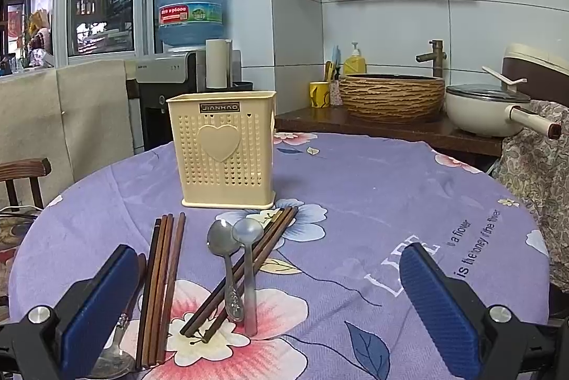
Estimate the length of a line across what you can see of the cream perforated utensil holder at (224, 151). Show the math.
True size: about 13.2 cm
Opposite edges: (175, 150), (272, 150)
Size in the image = 272 - 175 = 97 px
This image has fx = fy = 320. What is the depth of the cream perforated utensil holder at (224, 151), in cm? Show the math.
Distance from the camera = focal length * true size / size in the image = 320 * 13.2 / 97 = 43.5 cm
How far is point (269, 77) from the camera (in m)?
1.189
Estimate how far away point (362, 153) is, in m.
0.663
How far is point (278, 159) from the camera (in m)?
0.657
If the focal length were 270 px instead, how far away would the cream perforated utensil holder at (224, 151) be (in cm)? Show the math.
Distance from the camera = focal length * true size / size in the image = 270 * 13.2 / 97 = 36.7 cm
